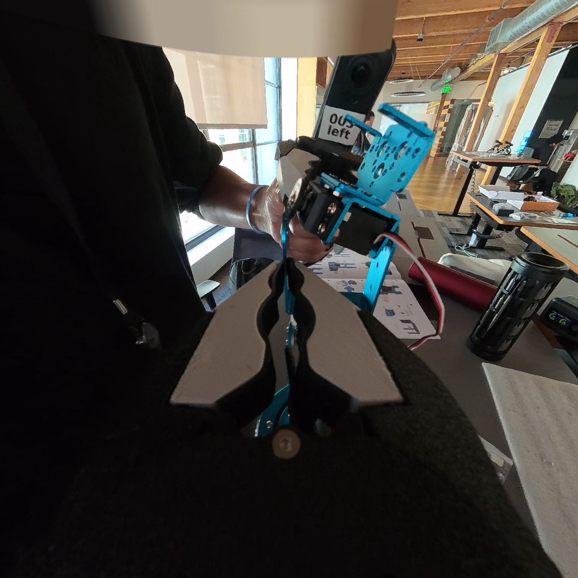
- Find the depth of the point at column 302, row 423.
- About 0.119 m
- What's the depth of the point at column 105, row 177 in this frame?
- About 0.207 m
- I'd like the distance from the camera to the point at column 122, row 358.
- About 0.237 m
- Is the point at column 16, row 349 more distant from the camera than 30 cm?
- No
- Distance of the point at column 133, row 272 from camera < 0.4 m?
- Yes
